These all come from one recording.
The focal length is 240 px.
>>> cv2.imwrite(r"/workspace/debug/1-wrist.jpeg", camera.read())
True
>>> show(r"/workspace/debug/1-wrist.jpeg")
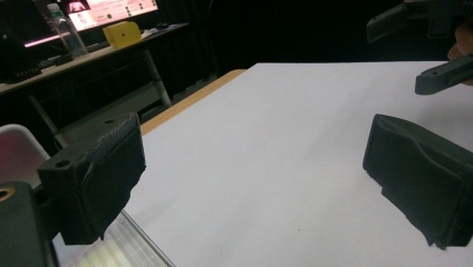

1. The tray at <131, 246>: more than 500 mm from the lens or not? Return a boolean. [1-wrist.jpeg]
False
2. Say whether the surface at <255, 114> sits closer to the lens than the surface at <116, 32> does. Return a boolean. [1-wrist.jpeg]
True
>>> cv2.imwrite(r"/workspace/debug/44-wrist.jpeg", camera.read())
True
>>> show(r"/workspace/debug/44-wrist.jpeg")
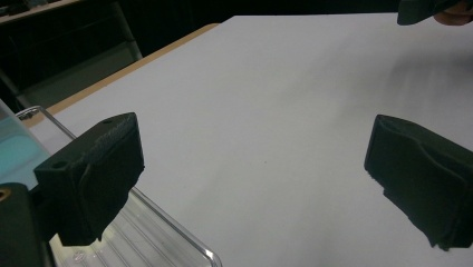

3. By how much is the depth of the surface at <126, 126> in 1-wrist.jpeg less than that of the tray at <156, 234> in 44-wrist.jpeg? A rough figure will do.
101 mm
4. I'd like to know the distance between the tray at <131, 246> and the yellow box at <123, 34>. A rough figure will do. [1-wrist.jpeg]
1225 mm
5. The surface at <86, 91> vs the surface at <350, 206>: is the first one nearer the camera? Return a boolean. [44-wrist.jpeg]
False
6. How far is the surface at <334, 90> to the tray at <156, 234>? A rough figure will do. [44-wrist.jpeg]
249 mm
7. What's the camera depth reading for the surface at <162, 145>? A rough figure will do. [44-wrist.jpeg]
269 mm
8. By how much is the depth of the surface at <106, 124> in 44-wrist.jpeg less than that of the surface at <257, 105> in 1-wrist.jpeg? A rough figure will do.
391 mm
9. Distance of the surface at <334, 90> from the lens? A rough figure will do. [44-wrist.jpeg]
295 mm
